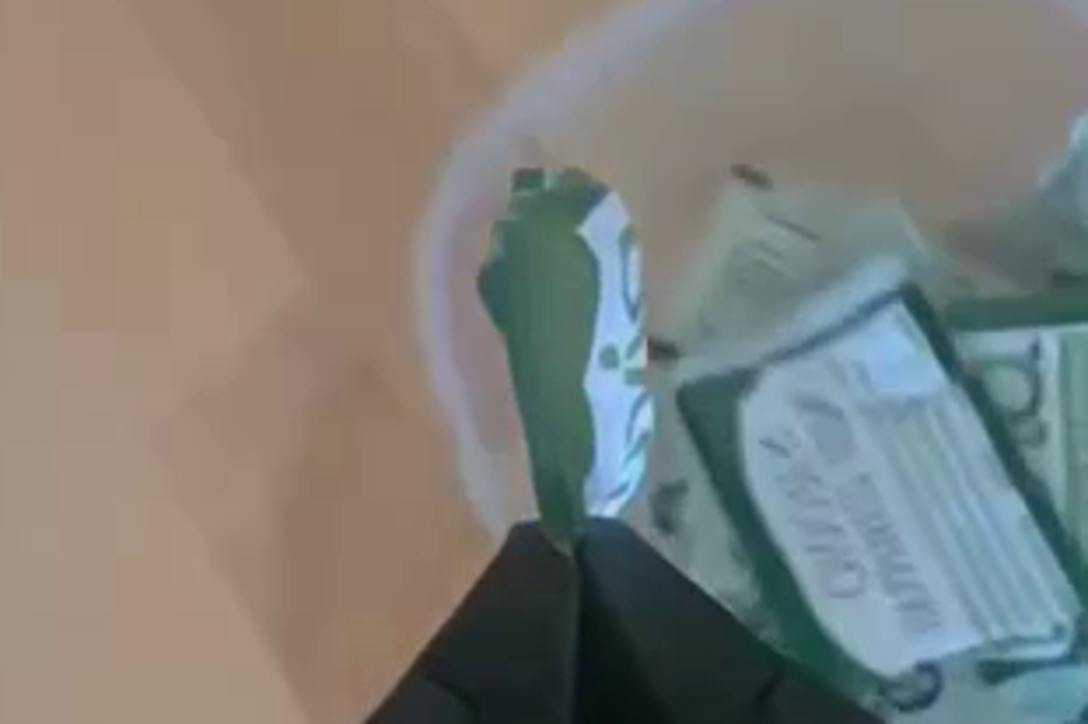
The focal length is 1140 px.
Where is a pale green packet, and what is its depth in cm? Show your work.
Pixel: (564, 285)
Endpoints: (507, 360), (646, 347)
Size in the image = √((646 − 507)² + (360 − 347)²) = 140 px
Physical size ≈ 1.4 cm
Distance = focal length × physical size ÷ size in the image = 1140 × 1.4 ÷ 140 = 11.4 cm
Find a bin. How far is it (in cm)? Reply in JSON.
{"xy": [876, 50], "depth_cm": 18.0}
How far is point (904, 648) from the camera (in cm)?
14.6
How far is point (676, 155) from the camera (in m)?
0.190
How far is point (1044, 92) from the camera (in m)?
0.170
